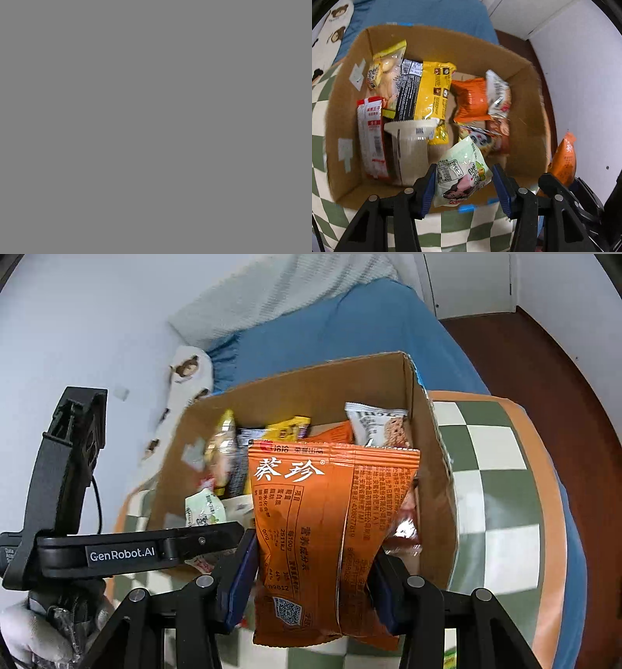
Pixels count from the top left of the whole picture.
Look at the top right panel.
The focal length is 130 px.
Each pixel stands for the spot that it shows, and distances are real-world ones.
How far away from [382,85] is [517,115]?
0.895 ft

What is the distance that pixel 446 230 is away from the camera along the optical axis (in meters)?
0.23

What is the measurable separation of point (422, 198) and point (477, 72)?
0.27 m

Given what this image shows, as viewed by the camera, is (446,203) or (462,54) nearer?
(446,203)

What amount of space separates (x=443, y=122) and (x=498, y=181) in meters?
0.15

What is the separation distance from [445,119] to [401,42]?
0.17 metres

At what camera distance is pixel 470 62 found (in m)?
0.24

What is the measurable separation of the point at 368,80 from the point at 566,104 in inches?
75.66

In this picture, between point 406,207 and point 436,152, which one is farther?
point 436,152

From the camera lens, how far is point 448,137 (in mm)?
244

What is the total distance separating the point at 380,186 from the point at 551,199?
233 millimetres

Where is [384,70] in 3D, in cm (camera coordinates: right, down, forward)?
(-12.5, -8.7, 15.4)

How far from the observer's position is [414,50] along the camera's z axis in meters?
0.18

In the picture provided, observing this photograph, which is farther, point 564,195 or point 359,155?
point 359,155

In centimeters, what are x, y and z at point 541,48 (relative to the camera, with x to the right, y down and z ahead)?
(116.1, -122.5, 146.2)

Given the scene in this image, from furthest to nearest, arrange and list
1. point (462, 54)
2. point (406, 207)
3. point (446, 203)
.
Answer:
point (462, 54) > point (446, 203) > point (406, 207)

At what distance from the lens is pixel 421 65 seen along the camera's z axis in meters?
0.21

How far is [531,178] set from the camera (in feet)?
0.71

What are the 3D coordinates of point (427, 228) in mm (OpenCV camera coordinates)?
(-89, 231, 211)

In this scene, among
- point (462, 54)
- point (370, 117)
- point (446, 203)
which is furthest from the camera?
point (462, 54)

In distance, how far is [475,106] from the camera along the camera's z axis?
23.2 centimetres

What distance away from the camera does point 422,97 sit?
0.19 meters

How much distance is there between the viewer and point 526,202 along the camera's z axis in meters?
0.06
